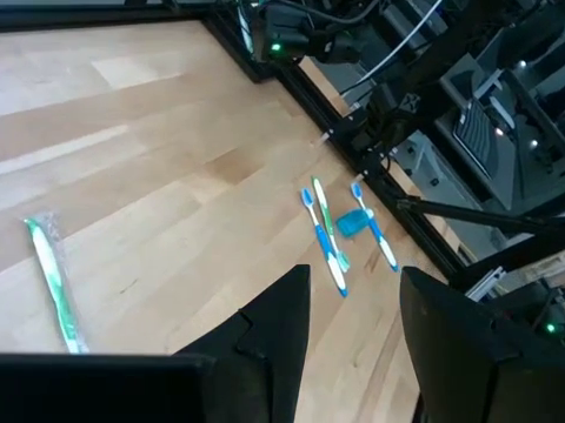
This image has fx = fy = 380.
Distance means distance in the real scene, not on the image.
point (77, 44)–point (272, 355) distance - 57.2 centimeters
depth diff point (550, 155) - point (318, 380) - 260.0 centimeters
range point (318, 380) to point (550, 155) - 352.1 centimeters
